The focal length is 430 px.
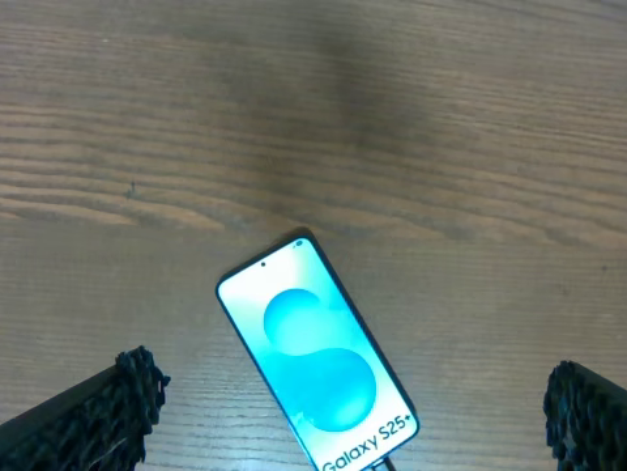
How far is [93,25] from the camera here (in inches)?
12.85

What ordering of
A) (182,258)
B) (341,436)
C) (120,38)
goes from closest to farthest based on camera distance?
(341,436) → (182,258) → (120,38)

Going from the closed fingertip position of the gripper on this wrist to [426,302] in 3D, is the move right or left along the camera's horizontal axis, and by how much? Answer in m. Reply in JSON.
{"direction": "right", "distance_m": 0.074}

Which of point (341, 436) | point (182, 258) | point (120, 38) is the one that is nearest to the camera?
point (341, 436)

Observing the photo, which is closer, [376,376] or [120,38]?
[376,376]

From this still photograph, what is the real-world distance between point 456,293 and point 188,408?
0.657ft

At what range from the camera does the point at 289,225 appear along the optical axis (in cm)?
30.7

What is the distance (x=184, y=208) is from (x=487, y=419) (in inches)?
10.27

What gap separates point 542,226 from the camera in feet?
1.017

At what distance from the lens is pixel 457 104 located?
32.3 cm

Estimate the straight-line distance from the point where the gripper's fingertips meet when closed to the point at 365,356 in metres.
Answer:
0.198

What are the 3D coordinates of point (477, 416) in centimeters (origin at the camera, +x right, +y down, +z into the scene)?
(11.6, 12.8, 29.0)

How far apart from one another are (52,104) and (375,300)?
268 millimetres

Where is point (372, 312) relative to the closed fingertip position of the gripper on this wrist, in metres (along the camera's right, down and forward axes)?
(0.035, 0.020, 0.204)

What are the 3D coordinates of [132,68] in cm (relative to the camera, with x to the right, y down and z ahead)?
(-13.1, -12.2, 32.2)

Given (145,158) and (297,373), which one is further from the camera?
(145,158)

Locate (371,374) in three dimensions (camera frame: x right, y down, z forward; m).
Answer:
(0.040, 0.094, 0.284)

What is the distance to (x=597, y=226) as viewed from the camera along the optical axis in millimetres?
311

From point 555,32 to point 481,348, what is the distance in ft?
0.877

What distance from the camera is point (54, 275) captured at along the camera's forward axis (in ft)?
0.984

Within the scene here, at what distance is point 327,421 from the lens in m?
0.280

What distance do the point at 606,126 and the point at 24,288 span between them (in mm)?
448

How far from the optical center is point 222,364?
0.293 meters

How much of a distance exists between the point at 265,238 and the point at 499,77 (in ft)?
0.737

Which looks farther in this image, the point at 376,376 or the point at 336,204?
the point at 336,204

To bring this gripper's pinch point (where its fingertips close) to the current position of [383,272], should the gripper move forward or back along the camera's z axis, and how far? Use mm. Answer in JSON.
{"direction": "forward", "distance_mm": 208}

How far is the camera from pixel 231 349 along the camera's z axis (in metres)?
0.294
